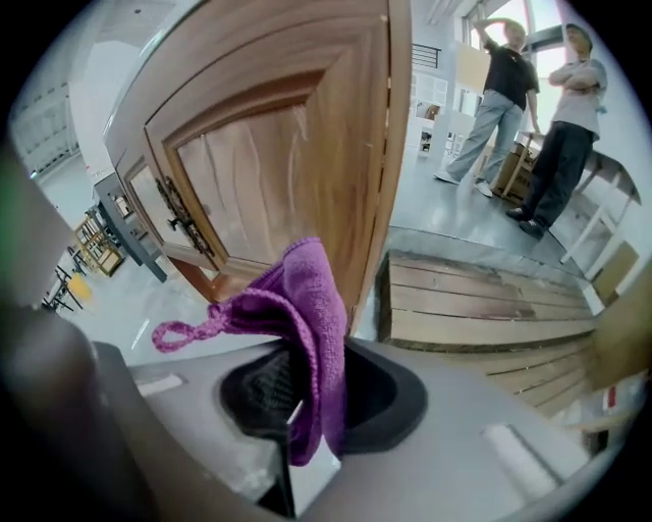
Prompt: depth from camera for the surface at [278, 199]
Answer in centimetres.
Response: 16.5cm

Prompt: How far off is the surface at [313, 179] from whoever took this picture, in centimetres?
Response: 14.2cm

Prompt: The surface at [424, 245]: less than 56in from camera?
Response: yes

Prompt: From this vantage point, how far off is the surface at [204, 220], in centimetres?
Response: 20.9cm

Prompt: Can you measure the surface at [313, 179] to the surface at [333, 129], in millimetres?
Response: 50mm

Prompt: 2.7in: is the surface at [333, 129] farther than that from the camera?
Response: yes

